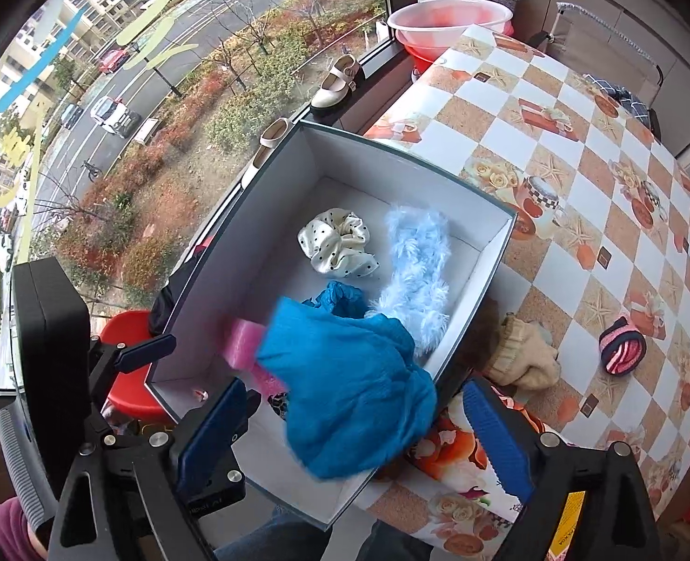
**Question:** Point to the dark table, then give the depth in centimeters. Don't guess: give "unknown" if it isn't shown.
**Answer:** unknown

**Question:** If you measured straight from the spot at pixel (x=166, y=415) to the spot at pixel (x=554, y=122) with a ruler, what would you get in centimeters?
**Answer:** approx. 76.4 cm

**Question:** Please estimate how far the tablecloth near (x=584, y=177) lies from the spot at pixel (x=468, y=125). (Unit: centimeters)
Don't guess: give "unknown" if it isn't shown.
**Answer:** approx. 17.4 cm

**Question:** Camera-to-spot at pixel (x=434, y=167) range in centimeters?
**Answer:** approx. 20.1 cm

